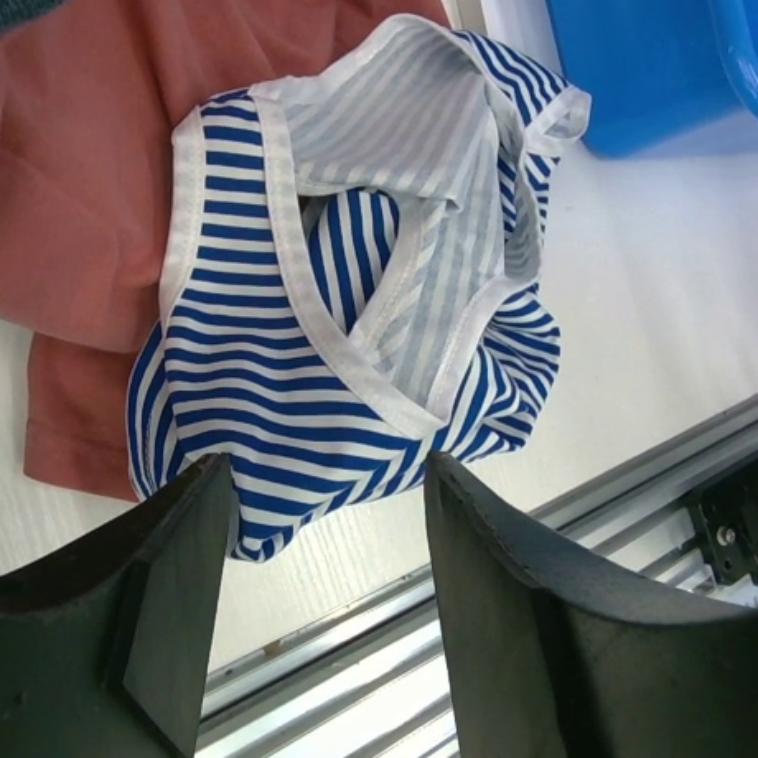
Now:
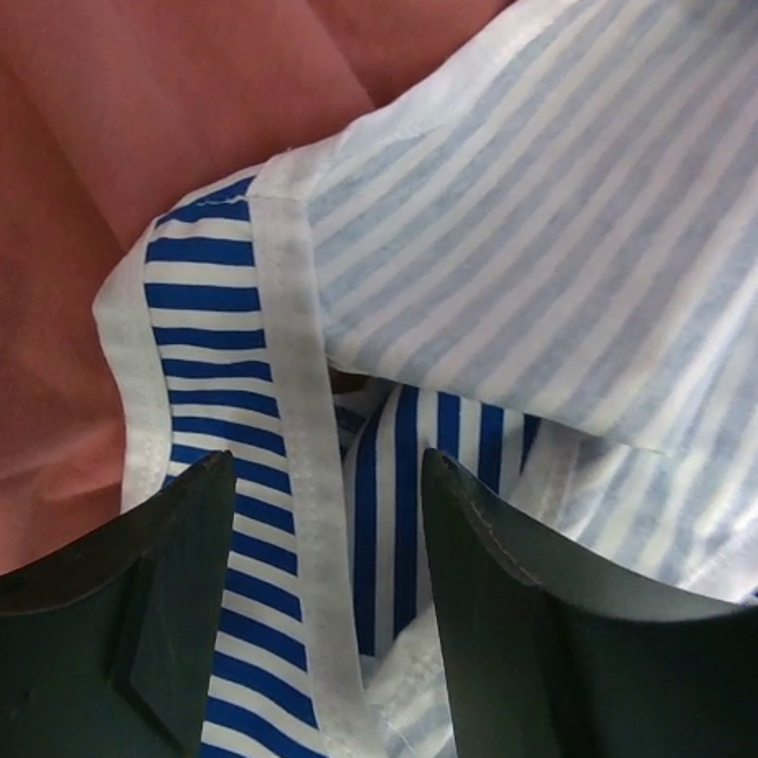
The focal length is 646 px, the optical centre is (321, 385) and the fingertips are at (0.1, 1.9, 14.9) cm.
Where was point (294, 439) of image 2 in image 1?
[277, 227]
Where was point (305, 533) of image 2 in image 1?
[289, 280]
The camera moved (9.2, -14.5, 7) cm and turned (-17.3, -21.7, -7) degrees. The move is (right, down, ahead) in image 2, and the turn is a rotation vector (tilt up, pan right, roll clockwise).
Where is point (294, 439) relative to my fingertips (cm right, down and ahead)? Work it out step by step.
Same point in image 1: (277, 227)
Lens distortion: small
Corrected for the turn = (277, 227) rotated by (17.3, 21.7, 7) degrees = (580, -11)
Parallax in y = -11 - 439 = -450 px
Pixels from centre = -11 - 385 = -396 px
Depth = (focal length · move down - pixels from centre · move ahead) / parallax = (646 · (-14.5) - (-396) · 7) / (-450) = (-9367 - (-2772)) / (-450) = -6595 / (-450) = 14.7 cm
Right of the camera = (x - centre x) · depth / focal length = (294 - 321) · 14.7 / 646 = -0.6 cm
Down from the camera = (y - centre y) · depth / focal length = (439 - 385) · 14.7 / 646 = 1.2 cm
From the fingertips = (right, down, depth) - fingertips = (-0.6, 1.2, 14.7) - (0.1, 1.9, 14.9) = (-0.7, -0.7, -0.2) cm
Between the fingers? yes
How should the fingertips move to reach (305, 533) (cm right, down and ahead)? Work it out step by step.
Same point in image 1: (289, 280)
Lens distortion: small
Corrected for the turn = (289, 280) rotated by (17.3, 21.7, 7) degrees = (583, 59)
Parallax in y = 59 - 533 = -474 px
Pixels from centre = 59 - 385 = -326 px
Depth = (focal length · move down - pixels from centre · move ahead) / parallax = (646 · (-14.5) - (-326) · 7) / (-474) = (-9367 - (-2282)) / (-474) = -7085 / (-474) = 14.9 cm
Right of the camera = (x - centre x) · depth / focal length = (305 - 321) · 14.9 / 646 = -0.4 cm
Down from the camera = (y - centre y) · depth / focal length = (533 - 385) · 14.9 / 646 = 3.4 cm
From the fingertips = (right, down, depth) - fingertips = (-0.4, 3.4, 14.9) - (0.1, 1.9, 14.9) = (-0.5, 1.5, 0.0) cm
Between the fingers? maybe
